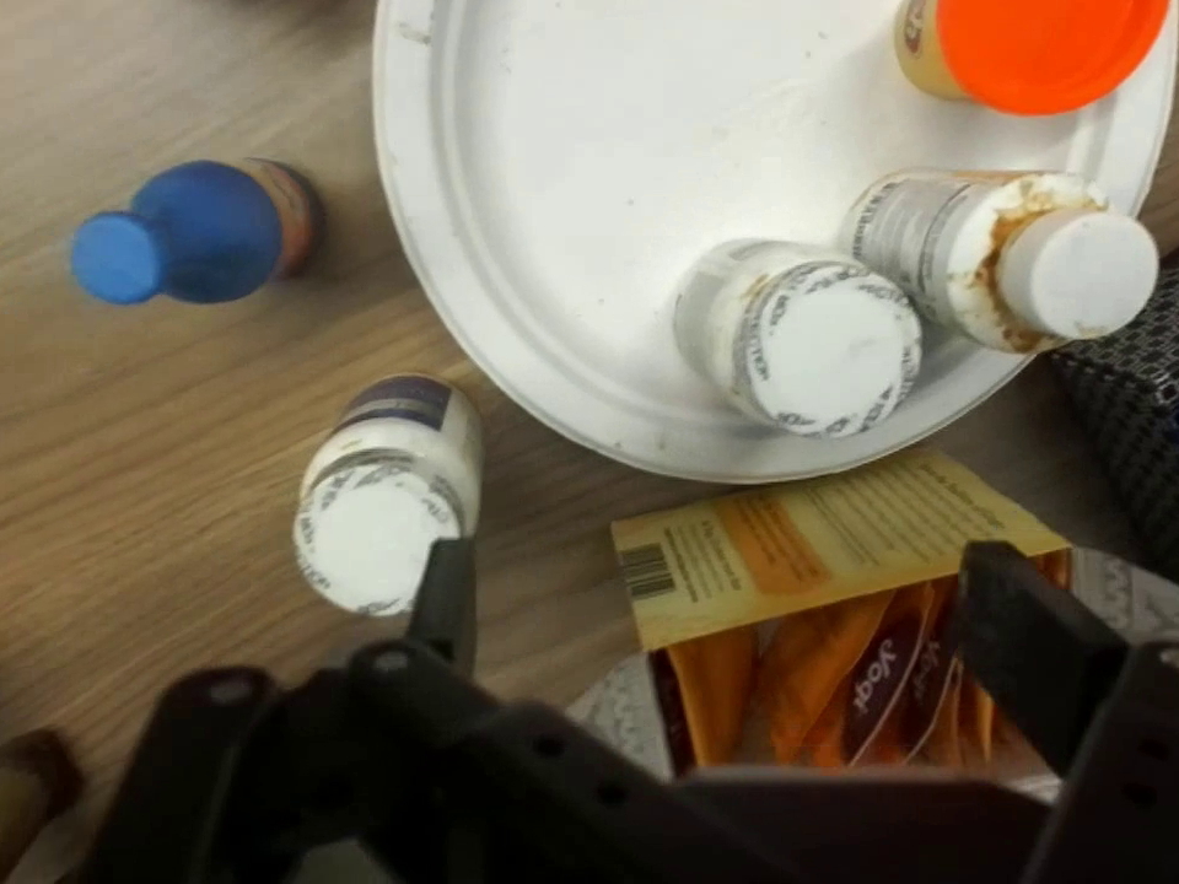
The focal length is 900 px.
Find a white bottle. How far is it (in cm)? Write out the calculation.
Position in the image: (1022, 265)
Edge pixels: (999, 349), (1001, 172)
Apparent size = sqrt((1001 - 999)^2 + (349 - 172)^2) = 177 px
True size ≈ 3.9 cm
Distance = focal length * true size / apparent size = 900 * 3.9 / 177 = 19.8 cm
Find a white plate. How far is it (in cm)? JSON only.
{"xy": [613, 133], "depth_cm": 26.2}
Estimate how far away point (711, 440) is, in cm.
27.4
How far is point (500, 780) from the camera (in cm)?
8.7
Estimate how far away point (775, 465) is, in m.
0.28
